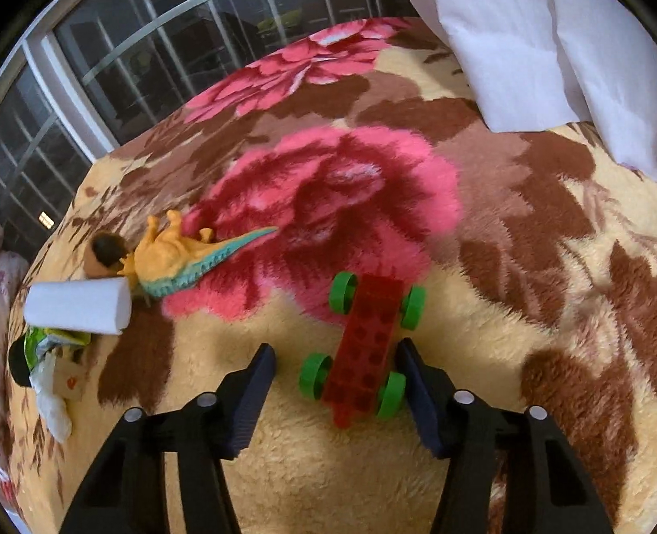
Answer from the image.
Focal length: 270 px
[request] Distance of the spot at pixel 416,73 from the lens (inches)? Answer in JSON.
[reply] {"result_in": 9.4}
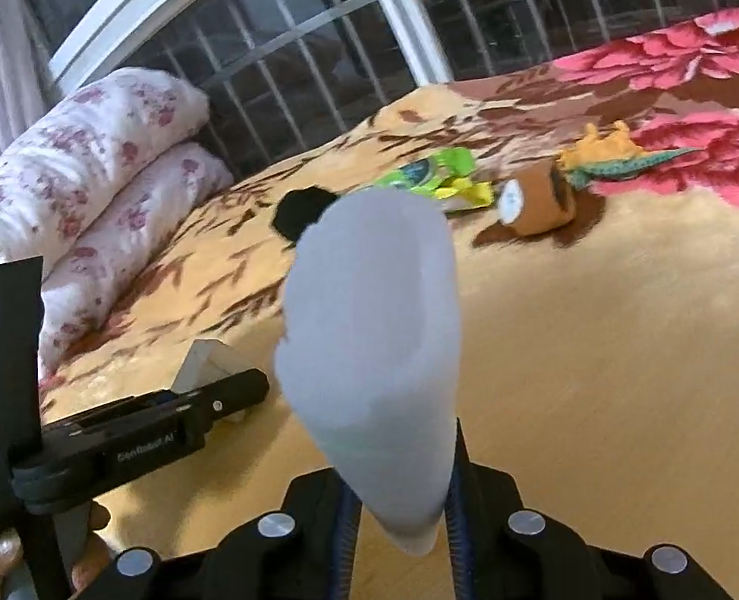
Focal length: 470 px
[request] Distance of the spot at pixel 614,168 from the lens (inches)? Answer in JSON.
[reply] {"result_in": 12.0}
